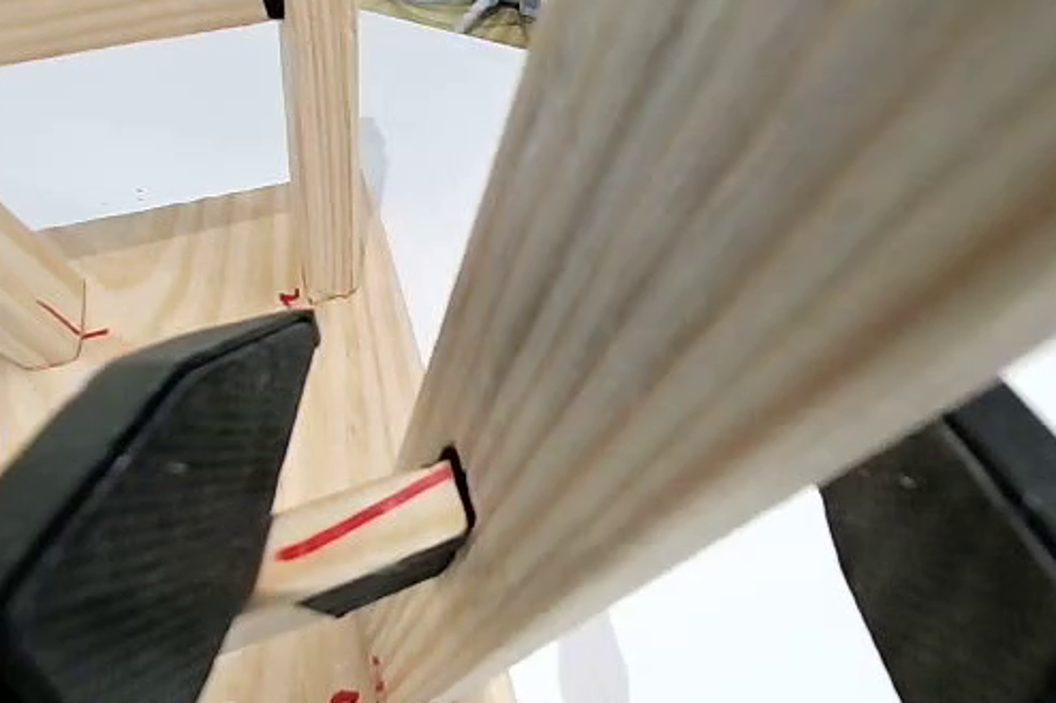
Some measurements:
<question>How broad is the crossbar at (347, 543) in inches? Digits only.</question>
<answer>0.6</answer>
